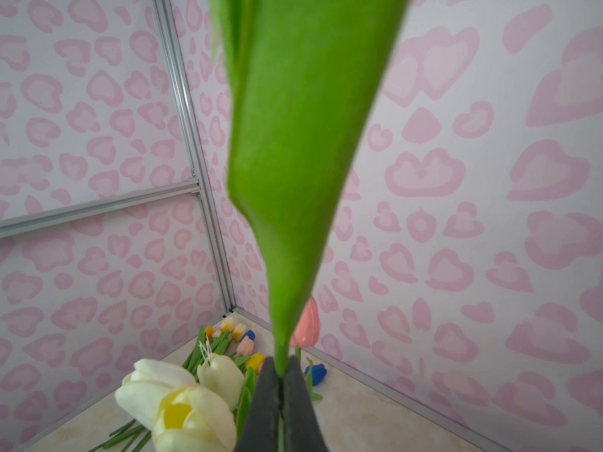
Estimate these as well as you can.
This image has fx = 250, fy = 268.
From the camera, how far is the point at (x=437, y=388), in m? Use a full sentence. The distance from the camera to the point at (x=437, y=388) is 0.449 m.
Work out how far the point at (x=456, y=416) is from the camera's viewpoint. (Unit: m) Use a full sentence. In this image, the depth of the point at (x=456, y=416) is roughly 0.439 m.
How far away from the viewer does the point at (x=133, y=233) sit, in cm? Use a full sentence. The depth of the point at (x=133, y=233) is 63.2 cm.
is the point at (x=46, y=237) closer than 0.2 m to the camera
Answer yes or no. no
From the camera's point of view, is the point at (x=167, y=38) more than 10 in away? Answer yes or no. yes
